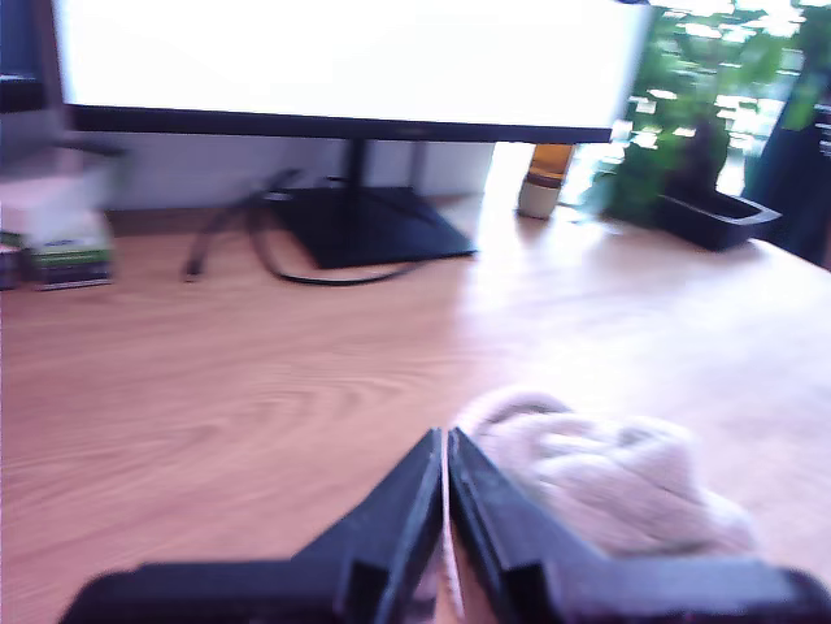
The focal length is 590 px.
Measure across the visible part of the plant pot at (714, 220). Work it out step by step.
True span ~ 15.5 cm
Edges: (655, 203), (763, 235)
Apparent span = sqrt((763 - 655)**2 + (235 - 203)**2) = 113 px
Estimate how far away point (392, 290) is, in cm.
50.8
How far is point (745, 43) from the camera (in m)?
0.656
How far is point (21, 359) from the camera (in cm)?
35.5
